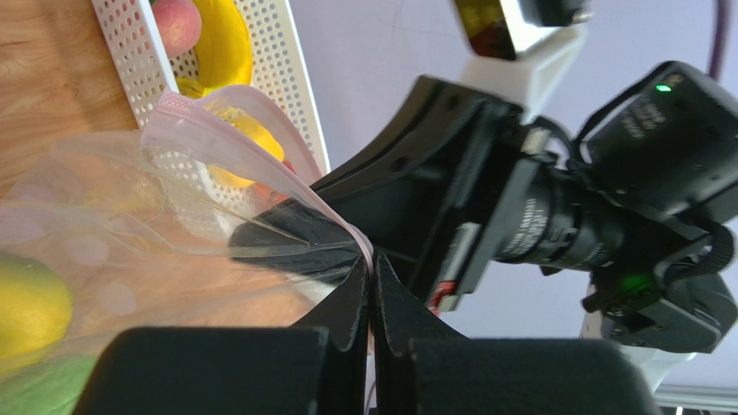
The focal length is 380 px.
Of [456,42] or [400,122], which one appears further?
[456,42]

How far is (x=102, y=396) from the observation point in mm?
30

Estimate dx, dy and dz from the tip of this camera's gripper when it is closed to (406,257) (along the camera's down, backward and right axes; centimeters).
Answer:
(0.1, -1.5, 1.5)

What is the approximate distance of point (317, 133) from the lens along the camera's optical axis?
1.760 ft

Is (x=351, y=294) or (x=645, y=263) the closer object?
(x=351, y=294)

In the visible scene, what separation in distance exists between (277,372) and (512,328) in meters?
0.847

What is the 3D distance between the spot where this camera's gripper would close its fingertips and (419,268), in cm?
2.4

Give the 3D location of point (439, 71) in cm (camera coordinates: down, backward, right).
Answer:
(-21.8, -58.3, 10.1)

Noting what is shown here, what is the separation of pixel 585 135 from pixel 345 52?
49.5cm

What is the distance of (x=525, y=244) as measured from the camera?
7.00 inches

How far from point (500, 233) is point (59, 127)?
35.5 cm

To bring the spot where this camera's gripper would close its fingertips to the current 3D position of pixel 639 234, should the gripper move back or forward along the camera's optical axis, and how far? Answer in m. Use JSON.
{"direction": "forward", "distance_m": 0.053}

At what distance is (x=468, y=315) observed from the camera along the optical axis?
80.3cm

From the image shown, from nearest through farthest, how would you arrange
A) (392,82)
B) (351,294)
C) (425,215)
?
1. (351,294)
2. (425,215)
3. (392,82)

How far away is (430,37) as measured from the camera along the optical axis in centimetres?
56.4

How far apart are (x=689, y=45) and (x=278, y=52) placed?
1.758 ft

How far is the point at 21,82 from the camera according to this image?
0.284 meters

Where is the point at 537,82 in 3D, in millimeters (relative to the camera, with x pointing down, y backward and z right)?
(-51, -146, 64)

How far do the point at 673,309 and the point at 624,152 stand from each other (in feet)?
0.289

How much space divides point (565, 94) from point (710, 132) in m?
0.441

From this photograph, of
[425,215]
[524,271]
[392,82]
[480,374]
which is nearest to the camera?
[480,374]

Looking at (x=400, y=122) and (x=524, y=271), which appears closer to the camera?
(x=400, y=122)

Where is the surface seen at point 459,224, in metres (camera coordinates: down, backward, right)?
(0.005, -0.152, 0.035)

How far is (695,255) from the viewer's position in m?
0.189

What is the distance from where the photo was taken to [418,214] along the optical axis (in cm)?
16.4

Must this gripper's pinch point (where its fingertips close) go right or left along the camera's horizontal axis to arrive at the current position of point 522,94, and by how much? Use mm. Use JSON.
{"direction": "right", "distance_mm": 59}

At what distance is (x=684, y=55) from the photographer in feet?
1.584
